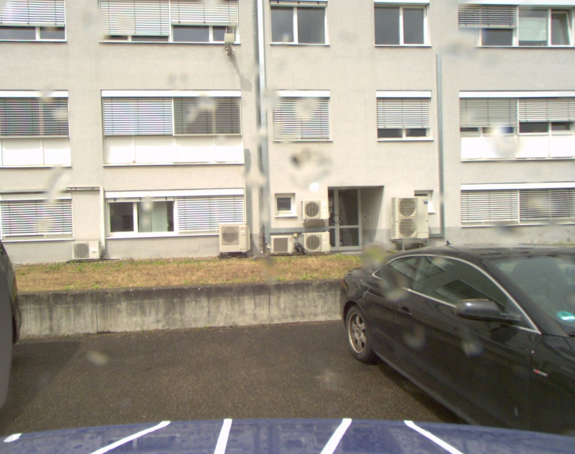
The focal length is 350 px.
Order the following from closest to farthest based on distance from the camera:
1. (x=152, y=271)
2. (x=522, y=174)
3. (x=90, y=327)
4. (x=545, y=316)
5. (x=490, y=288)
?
(x=490, y=288) < (x=545, y=316) < (x=90, y=327) < (x=152, y=271) < (x=522, y=174)

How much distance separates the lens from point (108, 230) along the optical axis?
396 inches

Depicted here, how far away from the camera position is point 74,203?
9.69 m

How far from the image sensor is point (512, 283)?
278cm

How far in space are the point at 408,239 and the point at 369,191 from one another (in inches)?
86.2

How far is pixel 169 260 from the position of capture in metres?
10.4

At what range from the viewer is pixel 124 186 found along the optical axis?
1006cm

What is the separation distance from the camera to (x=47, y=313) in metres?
4.68

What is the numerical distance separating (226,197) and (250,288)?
17.3 ft

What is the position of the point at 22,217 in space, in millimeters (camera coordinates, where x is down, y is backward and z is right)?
(-317, -9345, -7899)

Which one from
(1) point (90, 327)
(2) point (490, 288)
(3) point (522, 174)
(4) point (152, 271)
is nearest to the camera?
(2) point (490, 288)

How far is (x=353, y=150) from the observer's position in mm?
11941

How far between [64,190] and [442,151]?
471 inches

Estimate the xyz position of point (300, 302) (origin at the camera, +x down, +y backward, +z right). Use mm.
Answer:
(1227, -5755, 166)

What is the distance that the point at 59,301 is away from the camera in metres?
4.92

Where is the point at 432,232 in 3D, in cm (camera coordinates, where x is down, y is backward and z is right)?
(21, -1256, 458)

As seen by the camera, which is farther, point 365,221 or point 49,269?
point 365,221

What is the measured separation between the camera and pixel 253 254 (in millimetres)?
11064

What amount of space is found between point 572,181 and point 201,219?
496 inches

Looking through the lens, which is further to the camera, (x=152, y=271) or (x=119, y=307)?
(x=152, y=271)

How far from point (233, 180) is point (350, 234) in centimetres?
597

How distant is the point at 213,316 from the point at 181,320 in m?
0.50

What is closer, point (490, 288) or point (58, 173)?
point (490, 288)
